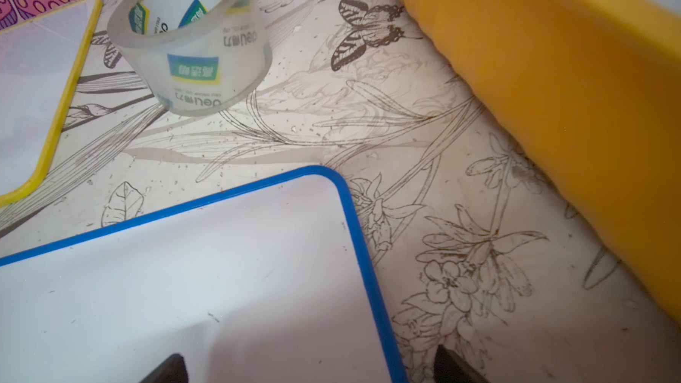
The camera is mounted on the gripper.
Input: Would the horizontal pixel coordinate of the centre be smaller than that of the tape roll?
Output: no
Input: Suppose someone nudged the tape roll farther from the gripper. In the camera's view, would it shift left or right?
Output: left
